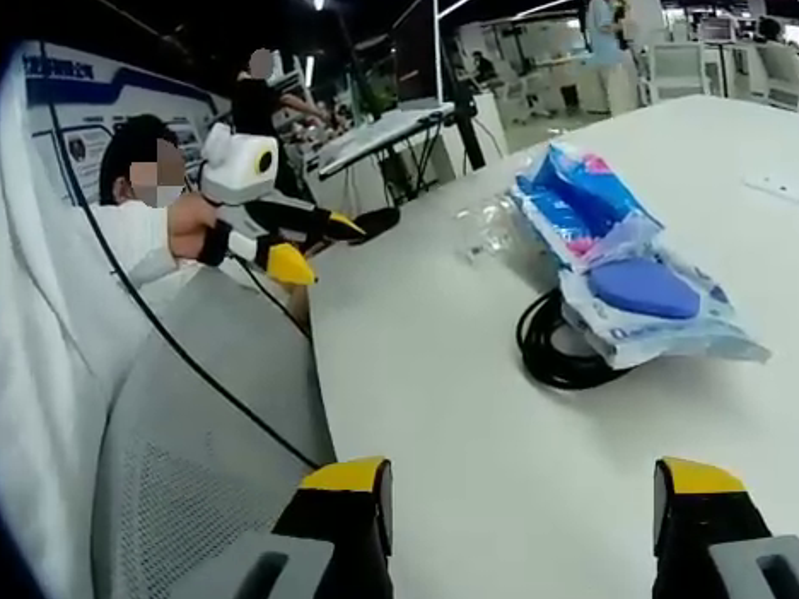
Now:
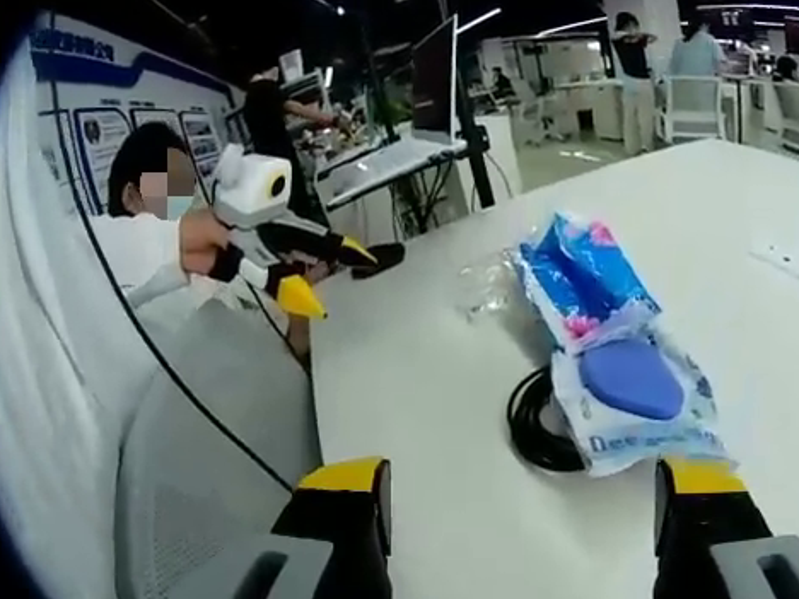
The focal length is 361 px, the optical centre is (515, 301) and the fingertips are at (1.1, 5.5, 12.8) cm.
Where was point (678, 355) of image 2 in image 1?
[687, 269]
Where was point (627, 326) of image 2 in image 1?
[631, 243]
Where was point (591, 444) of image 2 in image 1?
[612, 335]
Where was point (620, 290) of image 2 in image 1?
[621, 204]
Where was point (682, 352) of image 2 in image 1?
[690, 265]
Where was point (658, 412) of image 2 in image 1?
[674, 310]
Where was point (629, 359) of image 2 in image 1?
[637, 273]
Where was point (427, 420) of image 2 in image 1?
[432, 359]
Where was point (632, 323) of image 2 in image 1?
[636, 240]
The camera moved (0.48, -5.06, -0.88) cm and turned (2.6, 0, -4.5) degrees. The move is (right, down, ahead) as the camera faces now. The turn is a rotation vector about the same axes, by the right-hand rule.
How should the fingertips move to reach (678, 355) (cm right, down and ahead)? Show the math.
Same point in image 1: (687, 269)
Lens distortion: too large to triangulate
Depth ≈ 29.5 cm
Right of the camera ≈ 14.5 cm
Down from the camera ≈ 4.9 cm
Offset = (right, down, depth) − fingertips = (14.5, 4.9, 29.5) − (1.1, 5.5, 12.8) = (13.4, -0.6, 16.7) cm
Would the fingertips close on that exact spot? no
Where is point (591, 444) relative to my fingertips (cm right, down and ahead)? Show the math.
Same point in image 1: (612, 335)
Lens distortion: too large to triangulate
Depth ≈ 18.8 cm
Right of the camera ≈ 4.3 cm
Down from the camera ≈ 8.1 cm
Offset = (right, down, depth) − fingertips = (4.3, 8.1, 18.8) − (1.1, 5.5, 12.8) = (3.2, 2.6, 6.0) cm
Would the fingertips close on that exact spot? no
